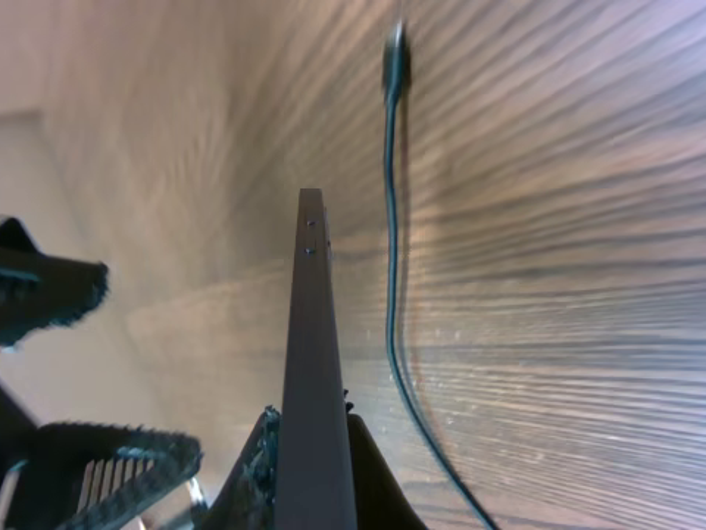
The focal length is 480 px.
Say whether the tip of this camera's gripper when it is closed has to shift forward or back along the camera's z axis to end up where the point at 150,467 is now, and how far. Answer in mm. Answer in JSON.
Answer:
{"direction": "forward", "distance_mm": 93}

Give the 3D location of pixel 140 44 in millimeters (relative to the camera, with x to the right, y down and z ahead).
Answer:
(-187, -193, 406)

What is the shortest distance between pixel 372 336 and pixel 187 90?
0.797ft

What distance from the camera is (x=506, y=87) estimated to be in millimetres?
187

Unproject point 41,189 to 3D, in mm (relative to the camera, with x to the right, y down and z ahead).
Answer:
(-564, -137, 829)

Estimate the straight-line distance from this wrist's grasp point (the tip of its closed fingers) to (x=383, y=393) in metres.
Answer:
0.23

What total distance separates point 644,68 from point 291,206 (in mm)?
216

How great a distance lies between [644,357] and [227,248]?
0.33 meters

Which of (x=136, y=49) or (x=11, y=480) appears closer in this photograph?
(x=11, y=480)

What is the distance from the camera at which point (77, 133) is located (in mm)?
650

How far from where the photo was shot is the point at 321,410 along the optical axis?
6.6 cm

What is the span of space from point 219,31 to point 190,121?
94mm

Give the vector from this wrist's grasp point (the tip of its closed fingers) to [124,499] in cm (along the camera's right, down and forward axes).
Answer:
(-8.2, 5.6, 8.3)

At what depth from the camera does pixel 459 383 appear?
0.26 m

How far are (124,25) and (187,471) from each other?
40.4 cm

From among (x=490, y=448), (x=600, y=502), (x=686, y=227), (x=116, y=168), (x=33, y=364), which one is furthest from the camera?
(x=33, y=364)

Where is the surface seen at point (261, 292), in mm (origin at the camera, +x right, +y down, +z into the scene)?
(-78, 23, 400)

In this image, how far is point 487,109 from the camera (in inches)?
7.71

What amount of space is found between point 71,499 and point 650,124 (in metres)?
0.25

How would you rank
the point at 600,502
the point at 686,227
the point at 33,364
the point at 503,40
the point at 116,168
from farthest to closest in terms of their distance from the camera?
the point at 33,364 > the point at 116,168 > the point at 600,502 > the point at 503,40 > the point at 686,227

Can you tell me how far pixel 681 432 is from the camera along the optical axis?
185mm

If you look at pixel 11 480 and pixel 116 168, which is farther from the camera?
pixel 116 168

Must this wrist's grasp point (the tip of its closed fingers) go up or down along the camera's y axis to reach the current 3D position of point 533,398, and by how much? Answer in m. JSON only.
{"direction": "down", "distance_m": 0.029}

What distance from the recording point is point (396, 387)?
0.31m

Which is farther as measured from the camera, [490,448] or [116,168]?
[116,168]

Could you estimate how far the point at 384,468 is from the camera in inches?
2.78

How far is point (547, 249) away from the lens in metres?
0.20
